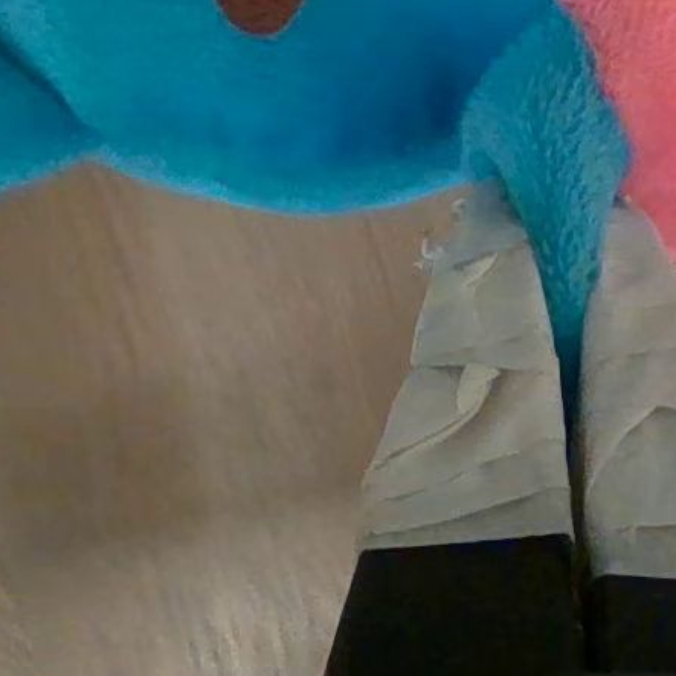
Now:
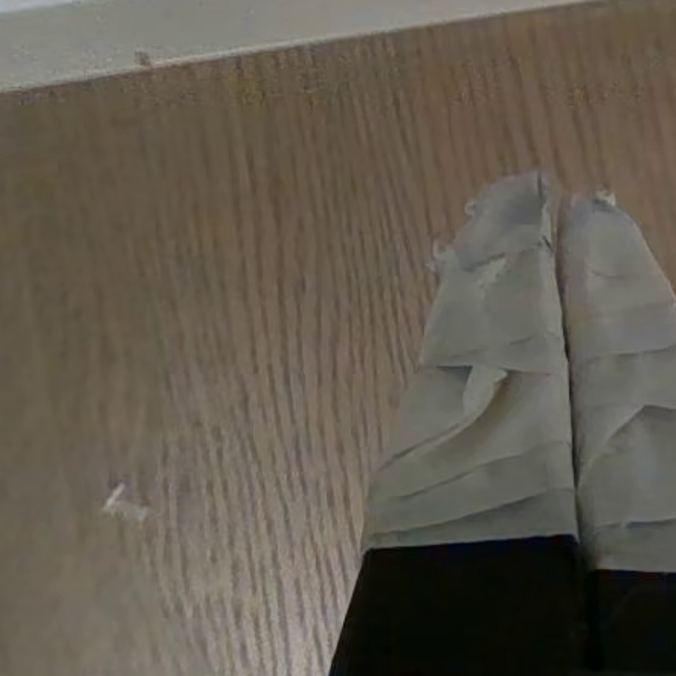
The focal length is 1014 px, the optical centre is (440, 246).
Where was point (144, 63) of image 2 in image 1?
out of view
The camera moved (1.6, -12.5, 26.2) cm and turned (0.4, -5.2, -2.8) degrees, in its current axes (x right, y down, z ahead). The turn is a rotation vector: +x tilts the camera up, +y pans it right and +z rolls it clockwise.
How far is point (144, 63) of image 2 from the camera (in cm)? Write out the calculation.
Same point in image 1: out of view, so can't triangulate
Estimated depth ~ 26.3 cm
